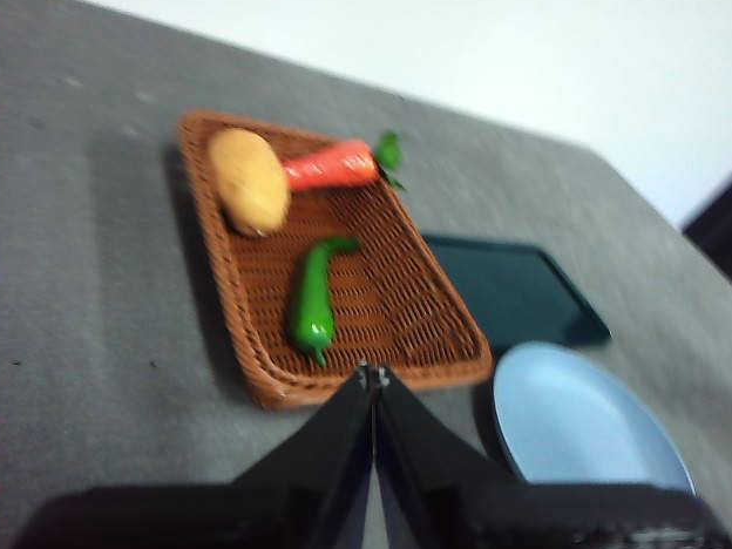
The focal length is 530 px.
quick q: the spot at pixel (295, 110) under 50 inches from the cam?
Yep

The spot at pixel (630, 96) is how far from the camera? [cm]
104.3

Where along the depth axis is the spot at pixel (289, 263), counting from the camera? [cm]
44.5

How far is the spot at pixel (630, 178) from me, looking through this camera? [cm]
124.4

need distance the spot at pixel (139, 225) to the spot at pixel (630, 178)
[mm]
1161

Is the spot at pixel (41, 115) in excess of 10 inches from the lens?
Yep

